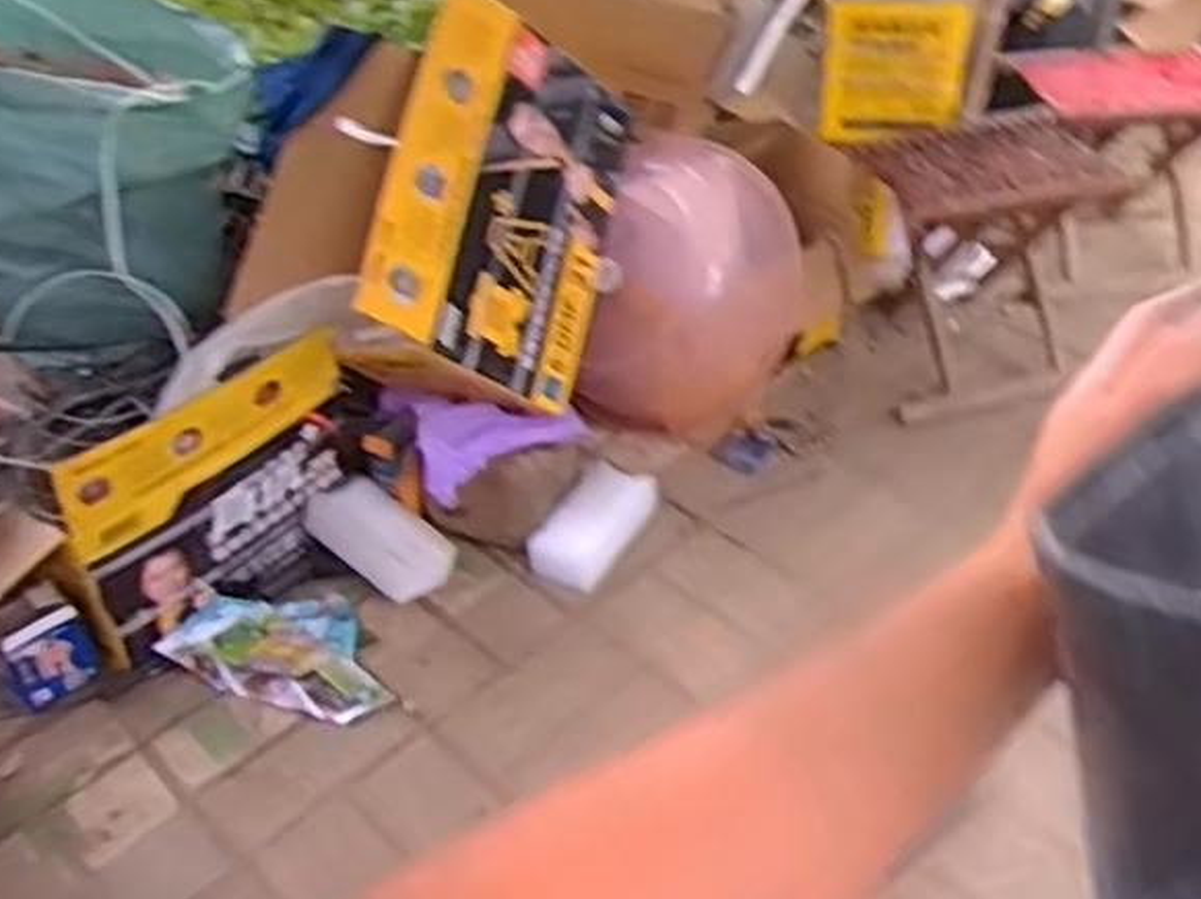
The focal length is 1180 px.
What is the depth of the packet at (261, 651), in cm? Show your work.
Endpoints: (166, 632), (395, 698)
Actual size ~ 24.9 cm
Size in the image = sqrt((395 - 166)**2 + (698 - 632)**2) = 238 px
Distance from the camera = focal length * actual size / size in the image = 1180 * 24.9 / 238 = 123.5 cm
